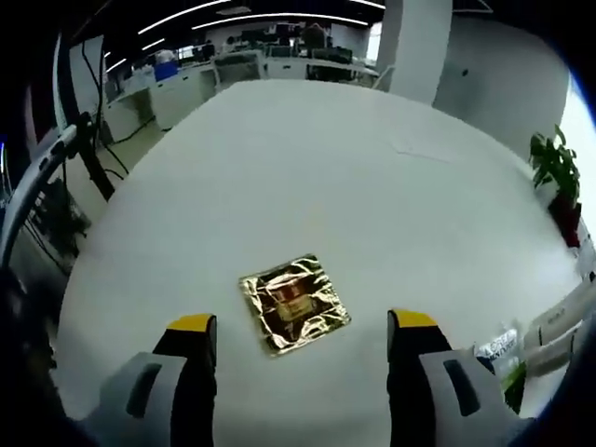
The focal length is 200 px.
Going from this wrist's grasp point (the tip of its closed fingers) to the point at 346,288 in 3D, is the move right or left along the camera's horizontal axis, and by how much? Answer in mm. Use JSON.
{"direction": "right", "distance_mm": 37}

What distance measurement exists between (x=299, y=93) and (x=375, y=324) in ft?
1.950

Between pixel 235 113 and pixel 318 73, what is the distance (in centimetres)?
282.5

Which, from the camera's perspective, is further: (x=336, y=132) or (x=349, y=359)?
(x=336, y=132)

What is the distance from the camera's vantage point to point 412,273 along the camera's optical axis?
153 mm

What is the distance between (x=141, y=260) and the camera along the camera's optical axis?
144 mm

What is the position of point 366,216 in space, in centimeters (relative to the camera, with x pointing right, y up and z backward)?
(6.5, 0.7, -19.3)

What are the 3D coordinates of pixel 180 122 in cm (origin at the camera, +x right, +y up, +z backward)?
(-29.4, 24.2, -36.2)

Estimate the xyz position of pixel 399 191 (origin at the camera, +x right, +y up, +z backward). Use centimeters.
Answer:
(12.1, 4.0, -22.3)

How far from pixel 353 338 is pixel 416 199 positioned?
0.182m

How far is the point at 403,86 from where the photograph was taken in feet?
6.069

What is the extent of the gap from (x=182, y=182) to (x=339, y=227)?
200 millimetres

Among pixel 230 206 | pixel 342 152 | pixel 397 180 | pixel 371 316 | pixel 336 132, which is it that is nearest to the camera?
pixel 371 316

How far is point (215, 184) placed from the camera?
0.701 ft

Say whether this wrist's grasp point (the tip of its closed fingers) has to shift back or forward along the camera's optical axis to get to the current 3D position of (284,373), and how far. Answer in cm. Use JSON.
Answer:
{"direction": "back", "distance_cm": 2.2}

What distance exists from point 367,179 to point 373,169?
30 millimetres

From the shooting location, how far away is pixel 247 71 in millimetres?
1225

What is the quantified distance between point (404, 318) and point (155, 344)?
0.582ft

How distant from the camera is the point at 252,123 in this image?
12.98 inches

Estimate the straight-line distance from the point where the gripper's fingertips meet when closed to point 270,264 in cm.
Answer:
4.2

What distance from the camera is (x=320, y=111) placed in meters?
0.388

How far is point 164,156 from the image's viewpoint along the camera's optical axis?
260 mm

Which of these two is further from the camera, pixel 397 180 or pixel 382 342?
pixel 397 180

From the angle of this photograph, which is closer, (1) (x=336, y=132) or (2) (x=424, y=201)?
(2) (x=424, y=201)

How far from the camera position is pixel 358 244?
171mm

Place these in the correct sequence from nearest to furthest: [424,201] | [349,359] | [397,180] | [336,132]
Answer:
[349,359] < [424,201] < [397,180] < [336,132]

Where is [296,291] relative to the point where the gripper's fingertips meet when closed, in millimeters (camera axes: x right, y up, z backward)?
(-2, -1, -17)
